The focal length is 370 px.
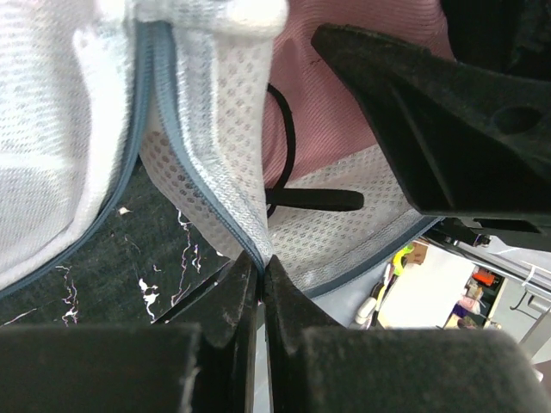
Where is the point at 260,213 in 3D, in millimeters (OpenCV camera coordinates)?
(-5, 2, 120)

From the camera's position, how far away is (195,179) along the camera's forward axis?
0.337 feet

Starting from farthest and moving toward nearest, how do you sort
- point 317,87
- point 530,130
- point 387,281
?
point 387,281 → point 317,87 → point 530,130

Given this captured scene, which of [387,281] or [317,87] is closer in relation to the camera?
[317,87]

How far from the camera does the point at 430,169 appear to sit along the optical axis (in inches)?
5.40

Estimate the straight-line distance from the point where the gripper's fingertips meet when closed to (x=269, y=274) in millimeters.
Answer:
38

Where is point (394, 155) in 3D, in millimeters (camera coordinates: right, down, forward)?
(44, -19, 140)

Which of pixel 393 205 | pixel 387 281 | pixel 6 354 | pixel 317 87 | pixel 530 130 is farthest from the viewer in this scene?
pixel 387 281

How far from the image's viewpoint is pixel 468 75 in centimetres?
9.8

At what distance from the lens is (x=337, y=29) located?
0.413 ft

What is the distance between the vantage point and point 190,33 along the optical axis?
0.082 metres

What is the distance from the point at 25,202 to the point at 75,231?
17mm

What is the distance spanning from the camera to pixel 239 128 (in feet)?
0.334

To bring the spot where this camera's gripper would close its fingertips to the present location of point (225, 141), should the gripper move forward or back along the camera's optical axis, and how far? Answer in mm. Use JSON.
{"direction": "back", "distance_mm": 47}

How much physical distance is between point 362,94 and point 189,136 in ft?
0.229

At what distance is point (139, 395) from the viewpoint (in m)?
0.029

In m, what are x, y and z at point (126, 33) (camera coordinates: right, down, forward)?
(-0.033, -0.039, 0.082)

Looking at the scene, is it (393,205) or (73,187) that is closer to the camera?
(73,187)

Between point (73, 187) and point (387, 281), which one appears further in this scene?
point (387, 281)

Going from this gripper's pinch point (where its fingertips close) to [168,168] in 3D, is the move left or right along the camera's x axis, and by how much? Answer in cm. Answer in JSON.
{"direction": "left", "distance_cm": 2.5}

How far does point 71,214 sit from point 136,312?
5.48 inches

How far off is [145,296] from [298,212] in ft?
0.398

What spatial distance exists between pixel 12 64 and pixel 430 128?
0.116 meters

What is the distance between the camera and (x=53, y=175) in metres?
0.101

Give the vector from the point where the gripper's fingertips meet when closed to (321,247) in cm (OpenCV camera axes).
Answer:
(2.7, -0.1, 2.5)

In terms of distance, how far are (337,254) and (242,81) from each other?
0.105 meters

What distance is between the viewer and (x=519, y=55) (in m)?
0.129
